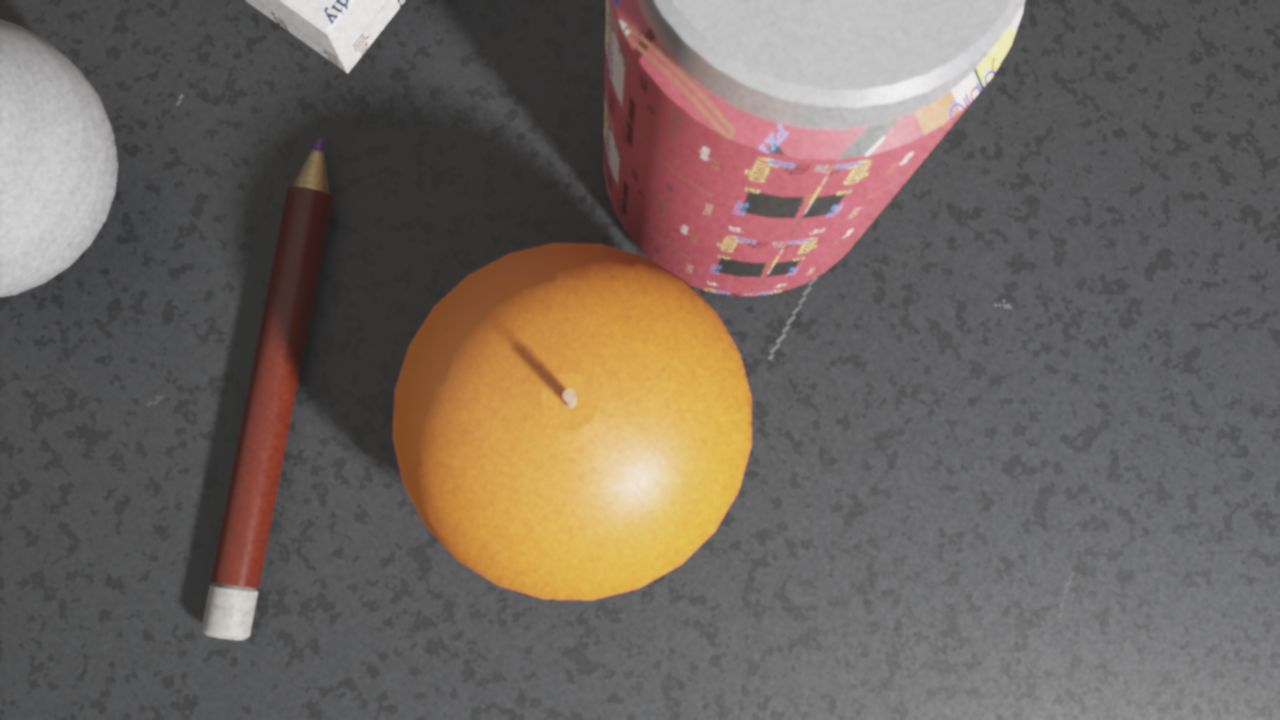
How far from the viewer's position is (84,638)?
1.081ft

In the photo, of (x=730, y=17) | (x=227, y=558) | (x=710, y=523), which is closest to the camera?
(x=730, y=17)

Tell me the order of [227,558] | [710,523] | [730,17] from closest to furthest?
[730,17] < [710,523] < [227,558]

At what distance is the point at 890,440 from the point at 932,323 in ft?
0.107

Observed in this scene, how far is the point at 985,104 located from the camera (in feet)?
1.170

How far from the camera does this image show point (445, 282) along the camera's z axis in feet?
1.132

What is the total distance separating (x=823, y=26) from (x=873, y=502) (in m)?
0.164

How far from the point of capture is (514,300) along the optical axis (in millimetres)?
276

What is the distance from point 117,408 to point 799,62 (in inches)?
8.40

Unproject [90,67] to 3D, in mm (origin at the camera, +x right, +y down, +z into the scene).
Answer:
(-144, -77, 350)

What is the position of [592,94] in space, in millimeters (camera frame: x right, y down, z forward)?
(-13, -70, 354)

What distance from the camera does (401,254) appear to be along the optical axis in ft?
1.135

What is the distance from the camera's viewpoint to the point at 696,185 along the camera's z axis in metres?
0.258

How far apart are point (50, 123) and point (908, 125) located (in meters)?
0.189

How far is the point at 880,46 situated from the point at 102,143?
0.192 metres

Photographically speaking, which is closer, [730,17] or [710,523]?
[730,17]

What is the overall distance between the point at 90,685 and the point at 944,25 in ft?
0.837

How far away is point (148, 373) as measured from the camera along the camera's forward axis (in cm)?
33.9

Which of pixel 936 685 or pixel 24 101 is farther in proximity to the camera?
pixel 936 685

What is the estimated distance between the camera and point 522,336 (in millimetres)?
271

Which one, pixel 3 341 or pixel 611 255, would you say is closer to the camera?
pixel 611 255

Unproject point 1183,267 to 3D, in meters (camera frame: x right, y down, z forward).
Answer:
(0.143, -0.024, 0.352)

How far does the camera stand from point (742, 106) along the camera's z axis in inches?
8.47
